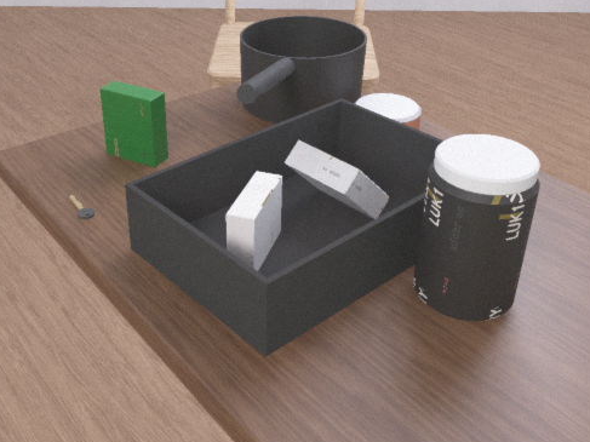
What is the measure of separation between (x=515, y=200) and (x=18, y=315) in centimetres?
145.0

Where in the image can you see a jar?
(475, 225)

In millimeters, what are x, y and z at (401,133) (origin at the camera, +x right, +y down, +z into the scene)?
(115, -95, 820)

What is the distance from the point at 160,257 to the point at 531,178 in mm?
330

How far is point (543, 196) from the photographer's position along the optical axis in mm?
847

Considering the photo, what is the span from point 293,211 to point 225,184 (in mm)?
78

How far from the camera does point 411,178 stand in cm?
83.5

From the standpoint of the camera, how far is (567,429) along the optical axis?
57.4 centimetres

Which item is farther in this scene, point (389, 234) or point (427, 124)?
point (427, 124)

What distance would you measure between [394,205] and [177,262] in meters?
0.262

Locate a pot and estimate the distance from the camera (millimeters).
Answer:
(303, 74), 935 millimeters

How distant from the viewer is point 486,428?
570 mm

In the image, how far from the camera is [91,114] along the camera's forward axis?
2.699 metres

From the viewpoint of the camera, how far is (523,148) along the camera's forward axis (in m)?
0.634

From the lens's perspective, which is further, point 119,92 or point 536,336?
point 119,92

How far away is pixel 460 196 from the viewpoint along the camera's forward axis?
0.603 metres

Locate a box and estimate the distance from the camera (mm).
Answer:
(337, 179), 738 mm

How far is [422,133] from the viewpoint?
0.801 m

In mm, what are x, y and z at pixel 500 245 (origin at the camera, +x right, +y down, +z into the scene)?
(164, 19, 619)
